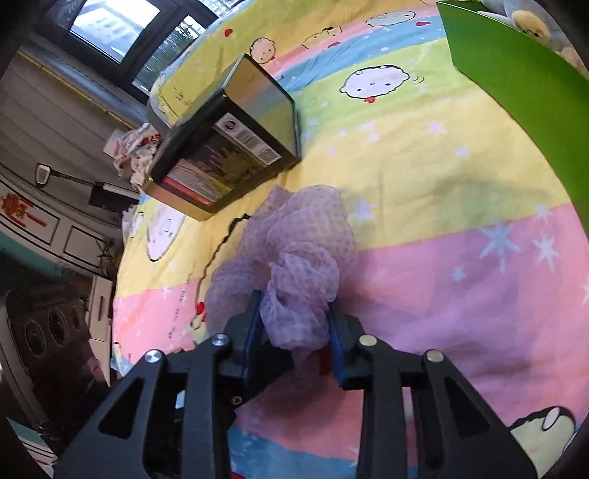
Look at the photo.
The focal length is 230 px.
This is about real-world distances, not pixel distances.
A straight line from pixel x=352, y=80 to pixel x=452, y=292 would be 23.3 centimetres long.
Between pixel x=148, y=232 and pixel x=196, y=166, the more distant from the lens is pixel x=148, y=232.
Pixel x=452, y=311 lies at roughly 8.4 centimetres from the camera.
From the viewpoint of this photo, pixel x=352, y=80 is 20.0 centimetres away.
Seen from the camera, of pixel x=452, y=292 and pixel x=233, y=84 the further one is pixel x=233, y=84.
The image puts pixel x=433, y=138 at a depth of 12.2 centimetres.
